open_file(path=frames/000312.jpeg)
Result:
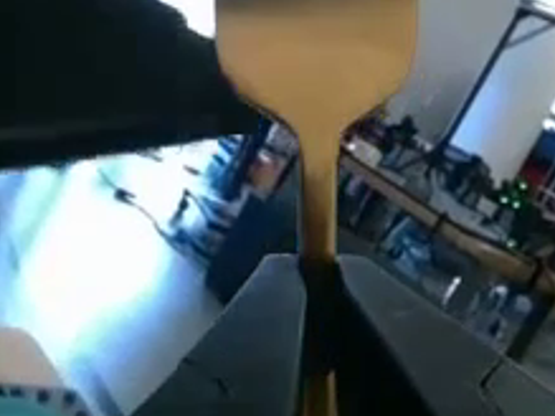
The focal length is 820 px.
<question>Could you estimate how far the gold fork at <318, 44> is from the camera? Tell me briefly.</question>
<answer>The gold fork at <318, 44> sits 0.10 meters from the camera.</answer>
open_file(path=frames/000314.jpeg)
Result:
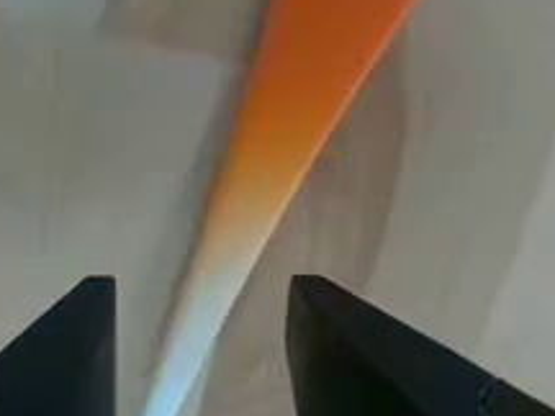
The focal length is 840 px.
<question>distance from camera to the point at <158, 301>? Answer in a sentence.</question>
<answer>The camera sees the point at <158, 301> at a depth of 0.14 meters.</answer>
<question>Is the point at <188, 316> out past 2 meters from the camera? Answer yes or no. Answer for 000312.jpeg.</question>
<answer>Yes</answer>
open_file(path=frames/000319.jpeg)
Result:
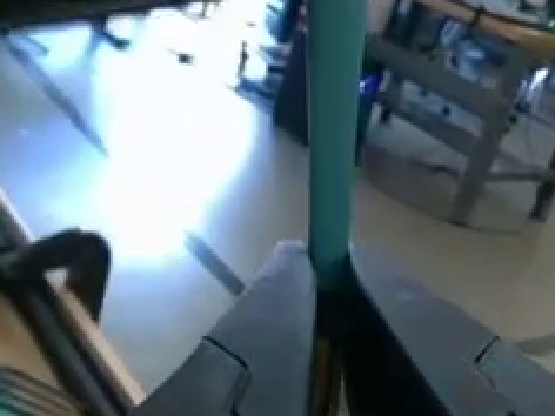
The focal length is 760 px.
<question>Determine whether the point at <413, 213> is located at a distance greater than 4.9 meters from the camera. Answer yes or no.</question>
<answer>No</answer>
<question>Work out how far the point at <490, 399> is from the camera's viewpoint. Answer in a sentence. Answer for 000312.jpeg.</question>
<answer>The estimated depth of the point at <490, 399> from the camera is 0.07 meters.</answer>
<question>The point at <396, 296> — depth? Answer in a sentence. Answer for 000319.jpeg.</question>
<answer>Looking through the camera, the point at <396, 296> is about 0.09 meters away.</answer>
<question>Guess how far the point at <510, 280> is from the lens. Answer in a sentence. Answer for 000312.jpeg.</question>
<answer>The z-distance from the camera to the point at <510, 280> is 3.31 meters.</answer>
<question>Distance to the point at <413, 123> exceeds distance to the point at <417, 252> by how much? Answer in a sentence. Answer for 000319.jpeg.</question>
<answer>Measured from the camera, the point at <413, 123> sits behind the point at <417, 252> by 0.74 meters.</answer>
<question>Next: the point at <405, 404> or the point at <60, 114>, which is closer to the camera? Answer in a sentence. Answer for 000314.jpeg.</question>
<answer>The nearer to the camera, of the point at <405, 404> and the point at <60, 114>, is the point at <405, 404>.</answer>
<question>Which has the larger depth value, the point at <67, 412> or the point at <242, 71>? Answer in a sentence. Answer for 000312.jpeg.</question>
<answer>As for the point at <67, 412> and the point at <242, 71>, the farther away is the point at <67, 412>.</answer>
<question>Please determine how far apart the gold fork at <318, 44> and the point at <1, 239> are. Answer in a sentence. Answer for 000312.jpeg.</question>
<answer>Measured point to point, the gold fork at <318, 44> and the point at <1, 239> are 3.33 meters apart.</answer>
